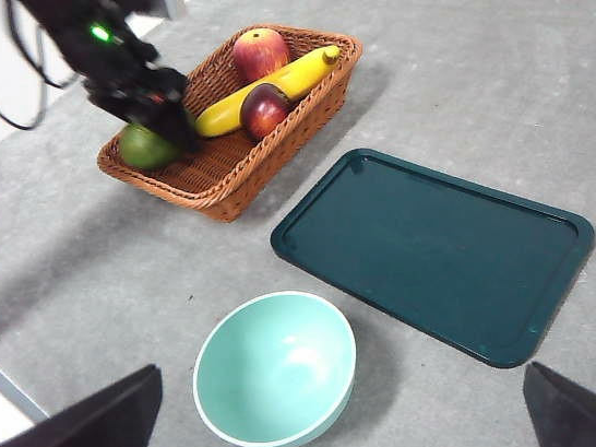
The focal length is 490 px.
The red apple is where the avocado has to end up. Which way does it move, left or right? Right
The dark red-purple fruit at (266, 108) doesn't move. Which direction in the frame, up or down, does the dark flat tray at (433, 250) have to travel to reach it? Up
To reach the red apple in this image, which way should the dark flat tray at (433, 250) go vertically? Up
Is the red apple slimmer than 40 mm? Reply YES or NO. NO
